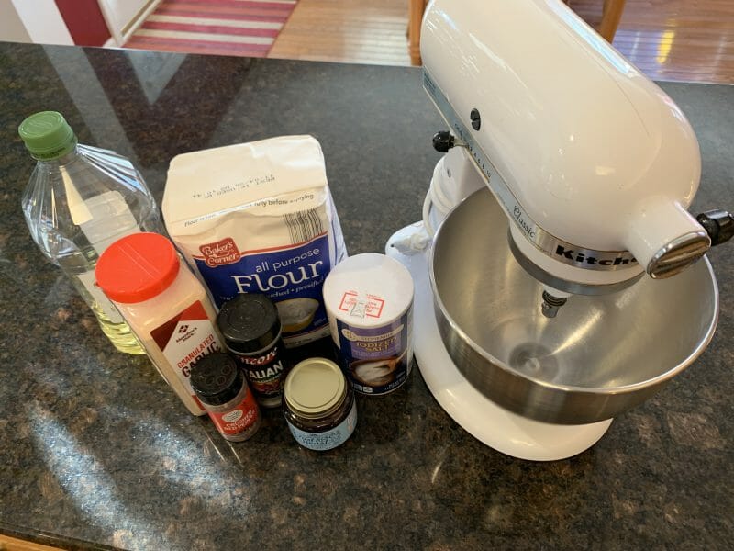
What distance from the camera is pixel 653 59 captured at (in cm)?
230

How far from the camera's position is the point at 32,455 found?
2.06 ft

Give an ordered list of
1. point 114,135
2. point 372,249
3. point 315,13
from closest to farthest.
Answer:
point 372,249 < point 114,135 < point 315,13

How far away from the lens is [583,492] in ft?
1.91

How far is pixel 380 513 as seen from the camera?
1.88ft

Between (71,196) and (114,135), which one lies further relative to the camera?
(114,135)

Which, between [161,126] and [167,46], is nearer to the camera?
[161,126]

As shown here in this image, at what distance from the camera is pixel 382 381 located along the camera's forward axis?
2.08ft

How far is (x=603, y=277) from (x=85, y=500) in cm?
56

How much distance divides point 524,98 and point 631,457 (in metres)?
0.41

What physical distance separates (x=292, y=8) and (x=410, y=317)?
263 cm

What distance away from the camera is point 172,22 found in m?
2.76

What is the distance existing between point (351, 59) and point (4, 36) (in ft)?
4.28

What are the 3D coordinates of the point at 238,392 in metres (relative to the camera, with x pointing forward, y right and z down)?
(0.57, -0.13, 0.12)

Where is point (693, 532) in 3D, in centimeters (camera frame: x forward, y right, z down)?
(55, 32, 25)

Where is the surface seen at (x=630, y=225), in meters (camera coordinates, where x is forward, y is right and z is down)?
(0.38, 0.18, -0.03)

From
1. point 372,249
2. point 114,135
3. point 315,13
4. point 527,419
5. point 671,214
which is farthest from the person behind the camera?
point 315,13

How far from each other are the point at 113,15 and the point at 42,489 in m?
2.56

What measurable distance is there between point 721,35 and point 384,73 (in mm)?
2080

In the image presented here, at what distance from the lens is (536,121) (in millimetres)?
407

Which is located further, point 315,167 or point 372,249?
point 372,249

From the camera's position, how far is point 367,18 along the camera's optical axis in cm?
268

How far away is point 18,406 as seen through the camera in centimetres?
67
